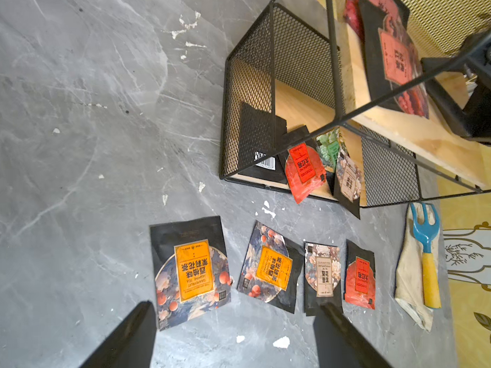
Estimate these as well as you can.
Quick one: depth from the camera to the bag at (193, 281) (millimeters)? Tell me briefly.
The depth is 242 millimetres.
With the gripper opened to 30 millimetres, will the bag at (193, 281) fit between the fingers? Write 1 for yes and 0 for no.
0
